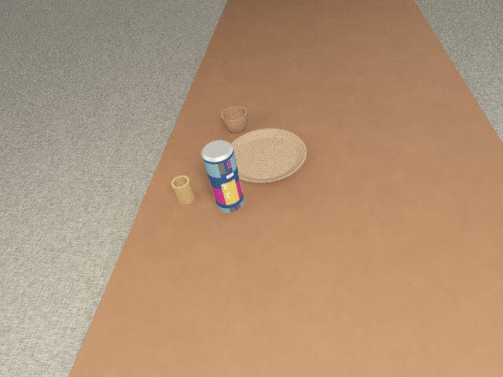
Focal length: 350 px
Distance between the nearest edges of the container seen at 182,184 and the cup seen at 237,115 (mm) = 186 millimeters
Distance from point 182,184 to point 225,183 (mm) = 128 millimeters
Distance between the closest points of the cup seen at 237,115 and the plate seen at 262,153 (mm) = 20 millimeters
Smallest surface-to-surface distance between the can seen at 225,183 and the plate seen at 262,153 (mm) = 27 millimeters
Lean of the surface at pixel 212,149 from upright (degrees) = 90°
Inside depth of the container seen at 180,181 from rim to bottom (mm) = 43 millimeters
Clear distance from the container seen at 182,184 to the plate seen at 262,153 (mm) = 82 millimeters
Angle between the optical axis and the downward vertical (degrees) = 45°
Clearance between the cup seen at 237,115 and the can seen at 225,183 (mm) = 182 millimeters
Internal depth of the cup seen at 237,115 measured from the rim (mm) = 35 millimeters
